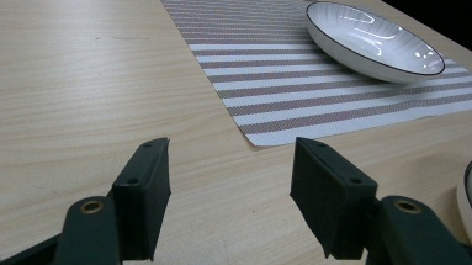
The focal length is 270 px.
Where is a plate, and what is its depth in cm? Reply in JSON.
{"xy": [371, 44], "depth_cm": 39.9}
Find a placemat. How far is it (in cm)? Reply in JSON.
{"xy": [292, 95], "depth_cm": 26.7}
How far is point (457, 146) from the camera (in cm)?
27.1
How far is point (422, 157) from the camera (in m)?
0.246
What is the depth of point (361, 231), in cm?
7.2
